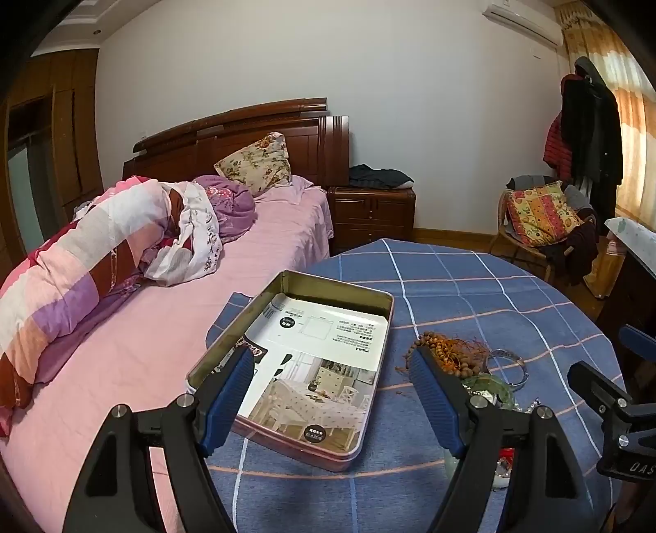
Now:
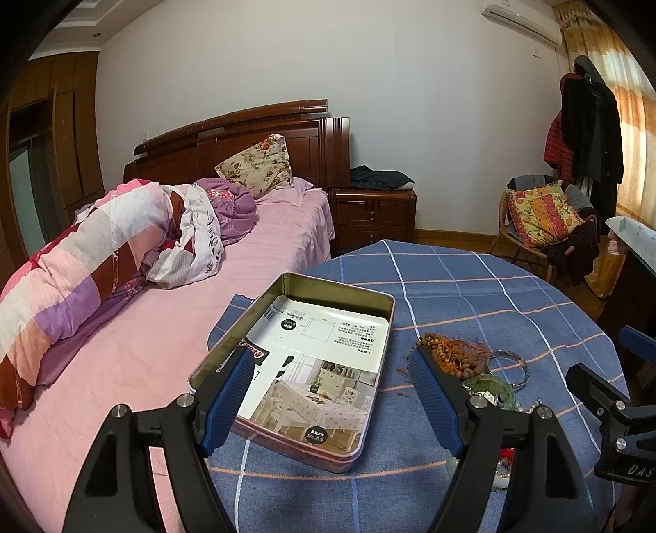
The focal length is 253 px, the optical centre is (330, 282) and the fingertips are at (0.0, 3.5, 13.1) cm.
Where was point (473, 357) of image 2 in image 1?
[471, 357]
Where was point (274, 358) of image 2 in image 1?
[272, 356]
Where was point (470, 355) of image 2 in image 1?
[469, 354]
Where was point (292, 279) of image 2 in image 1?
[290, 277]
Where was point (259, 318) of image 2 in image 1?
[258, 316]
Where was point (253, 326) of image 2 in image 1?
[251, 324]
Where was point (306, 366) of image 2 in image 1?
[304, 365]
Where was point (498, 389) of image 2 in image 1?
[497, 388]
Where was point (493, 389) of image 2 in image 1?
[491, 388]
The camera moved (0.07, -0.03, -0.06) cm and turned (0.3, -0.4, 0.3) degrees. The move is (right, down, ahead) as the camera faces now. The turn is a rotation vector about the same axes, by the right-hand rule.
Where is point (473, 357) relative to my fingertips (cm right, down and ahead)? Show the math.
Match in image 1: (471, 357)
Lens distortion: too large to triangulate
Estimated depth ≈ 24.5 cm
Right of the camera ≈ 16.2 cm
Down from the camera ≈ 8.5 cm
From the fingertips = (right, down, depth) − fingertips = (16.2, 8.5, 24.5) − (0.0, 3.5, 13.1) = (16.2, 5.0, 11.4) cm
Between the fingers? no
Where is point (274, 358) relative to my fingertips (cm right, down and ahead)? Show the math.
Match in image 1: (272, 356)
Lens distortion: small
With the camera's turn undone = (272, 356) rotated by (-0.3, 0.4, -0.3) degrees = (274, 358)
Disparity in x = 274 − 274 = 0 px, too small to triangulate
Estimated depth ≈ 26.3 cm
Right of the camera ≈ -6.1 cm
Down from the camera ≈ 8.2 cm
From the fingertips = (right, down, depth) − fingertips = (-6.1, 8.2, 26.3) − (0.0, 3.5, 13.1) = (-6.1, 4.7, 13.2) cm
Between the fingers? no
